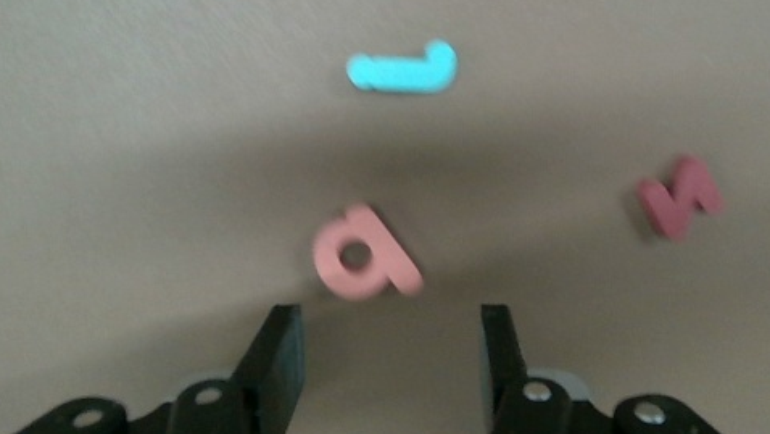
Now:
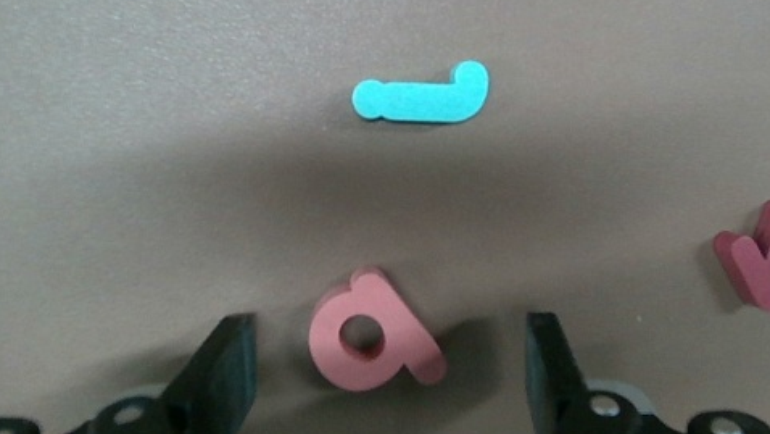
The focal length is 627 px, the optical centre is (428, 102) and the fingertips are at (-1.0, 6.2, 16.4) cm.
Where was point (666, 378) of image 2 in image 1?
[597, 298]
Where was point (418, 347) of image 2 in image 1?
[400, 267]
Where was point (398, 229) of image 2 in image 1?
[384, 175]
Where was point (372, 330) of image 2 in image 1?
[364, 253]
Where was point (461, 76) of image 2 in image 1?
[434, 55]
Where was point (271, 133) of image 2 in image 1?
[285, 100]
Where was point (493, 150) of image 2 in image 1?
[460, 122]
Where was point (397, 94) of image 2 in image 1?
[384, 71]
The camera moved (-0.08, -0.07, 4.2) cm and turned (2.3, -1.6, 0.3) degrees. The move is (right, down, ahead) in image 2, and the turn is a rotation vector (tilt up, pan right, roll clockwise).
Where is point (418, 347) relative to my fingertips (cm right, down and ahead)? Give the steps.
Same point in image 1: (400, 267)
Lens distortion: small
With the camera's turn undone = (400, 267) rotated by (-2.3, 1.6, -0.3) degrees = (418, 294)
Parallax in y = 294 - 347 = -53 px
Pixels from centre = 294 - 102 = 192 px
Depth = (focal length · move down - pixels from centre · move ahead) / parallax = (627 · (-0.07) - 192 · 4.2) / (-53) = (-43.89 - 806.4) / (-53) = -850.29 / (-53) = 16.0 cm
Right of the camera = (x - centre x) · depth / focal length = (418 - 428) · 16.0 / 627 = -0.3 cm
Down from the camera = (y - centre y) · depth / focal length = (347 - 102) · 16.0 / 627 = 6.3 cm
Offset = (right, down, depth) - fingertips = (-0.3, 6.3, 16.0) - (-1.0, 6.2, 16.4) = (0.7, 0.1, -0.4) cm
Is that point where the fingertips would close? yes
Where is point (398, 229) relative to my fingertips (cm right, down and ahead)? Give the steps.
Same point in image 1: (384, 175)
Lens distortion: small
With the camera's turn undone = (384, 175) rotated by (-2.3, 1.6, -0.3) degrees = (402, 201)
Parallax in y = 201 - 229 = -28 px
Pixels from centre = 201 - 102 = 99 px
Depth = (focal length · move down - pixels from centre · move ahead) / parallax = (627 · (-0.07) - 99 · 4.2) / (-28) = (-43.89 - 415.8) / (-28) = -459.69 / (-28) = 16.4 cm
Right of the camera = (x - centre x) · depth / focal length = (398 - 428) · 16.4 / 627 = -0.8 cm
Down from the camera = (y - centre y) · depth / focal length = (229 - 102) · 16.4 / 627 = 3.3 cm
Offset = (right, down, depth) - fingertips = (-0.8, 3.3, 16.4) - (-1.0, 6.2, 16.4) = (0.2, -2.9, 0.0) cm
Is that point where the fingertips would close? no
